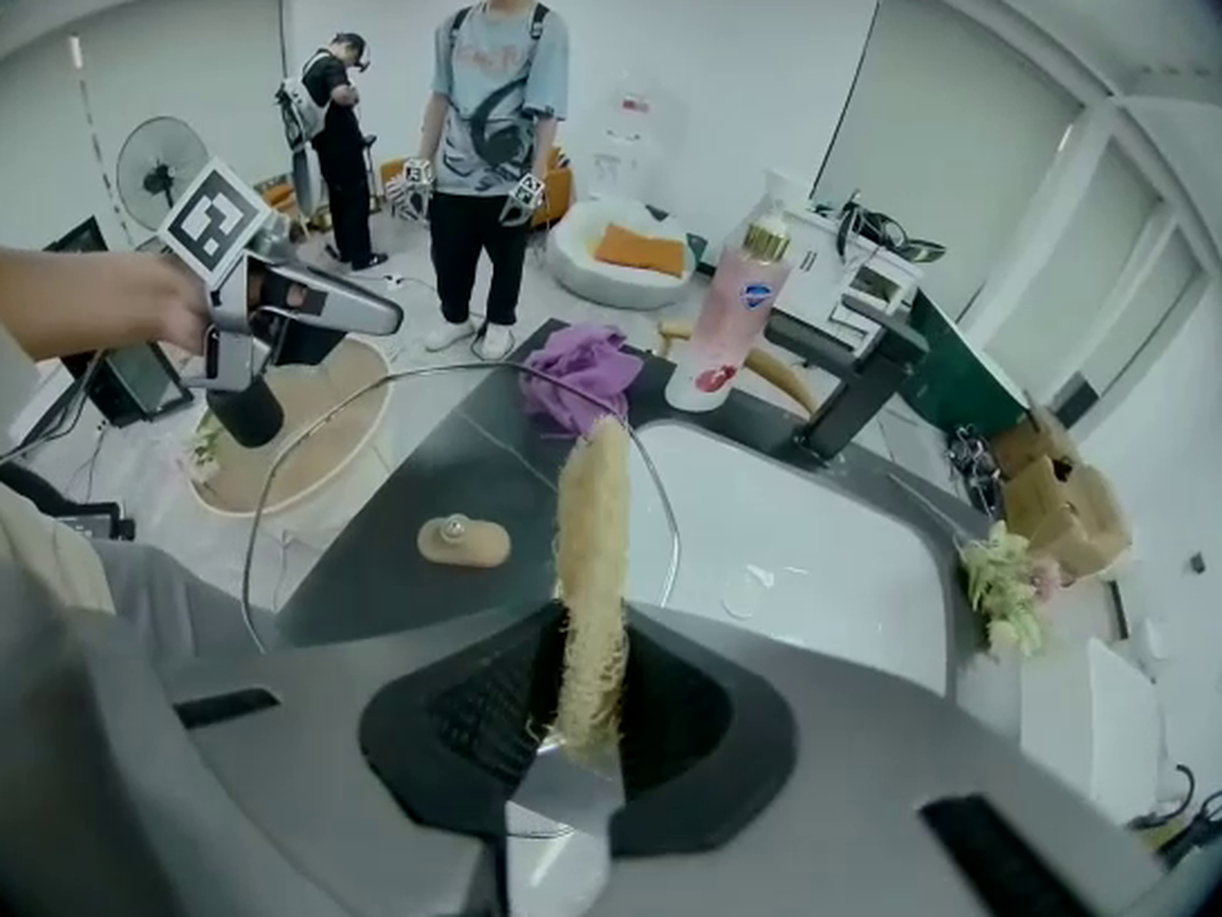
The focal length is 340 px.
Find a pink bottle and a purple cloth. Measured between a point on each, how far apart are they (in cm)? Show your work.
Pink bottle: at (752, 276), depth ≈ 26.1 cm
Purple cloth: at (581, 355), depth ≈ 36.7 cm
Gap in the image plane ≈ 15.7 cm
Depth gap = 36.7 - 26.1 = 10.6 cm
Straight-line distance = √(gap in the image plane² + depth gap²) = √(15.7² + 10.6²) = 18.9 cm
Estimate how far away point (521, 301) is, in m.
2.002
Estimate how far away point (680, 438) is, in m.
0.366
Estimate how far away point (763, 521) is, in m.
0.314
